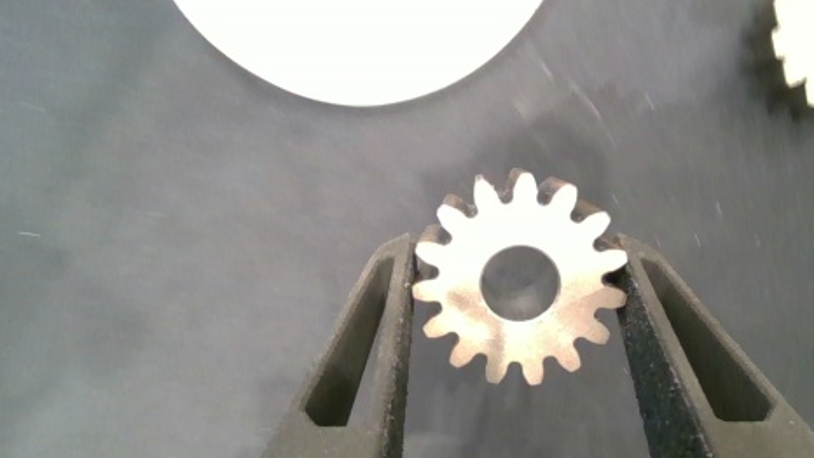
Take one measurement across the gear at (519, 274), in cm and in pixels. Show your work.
Actual size ≈ 3.6 cm
Endpoints: (484, 353), (561, 183)
Size in the image = √((561 − 484)² + (353 − 183)²) = 187 px
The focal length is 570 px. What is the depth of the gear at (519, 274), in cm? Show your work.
Distance = focal length × actual size ÷ size in the image = 570 × 3.6 ÷ 187 = 11.0 cm
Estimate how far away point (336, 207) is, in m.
0.199
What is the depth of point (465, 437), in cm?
20.9
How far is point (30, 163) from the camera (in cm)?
21.2
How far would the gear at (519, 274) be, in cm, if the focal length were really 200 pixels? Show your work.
Distance = focal length × actual size ÷ size in the image = 200 × 3.6 ÷ 187 = 3.9 cm
